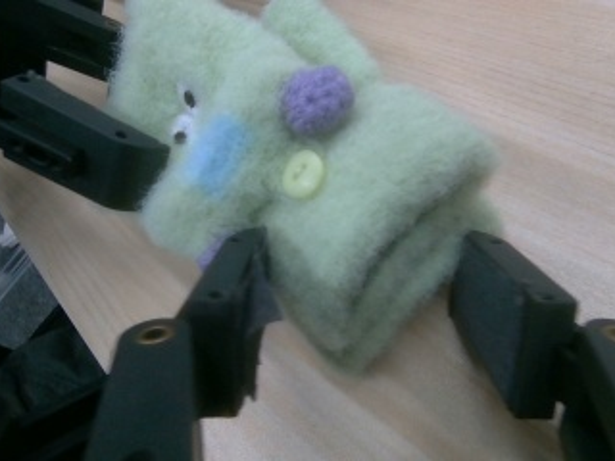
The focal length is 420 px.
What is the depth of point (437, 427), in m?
0.099
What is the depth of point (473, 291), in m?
0.082
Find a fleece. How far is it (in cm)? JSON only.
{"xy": [250, 91], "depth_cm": 9.0}
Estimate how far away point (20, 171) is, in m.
0.214
